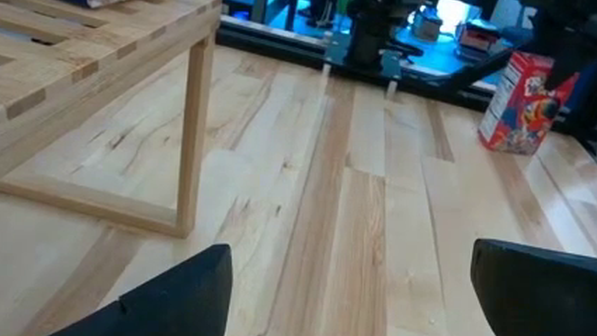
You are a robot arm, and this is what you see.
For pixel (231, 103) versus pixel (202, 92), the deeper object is pixel (231, 103).
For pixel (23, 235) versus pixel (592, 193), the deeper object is pixel (592, 193).
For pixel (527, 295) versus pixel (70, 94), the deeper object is pixel (70, 94).
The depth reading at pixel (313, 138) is 534 mm.
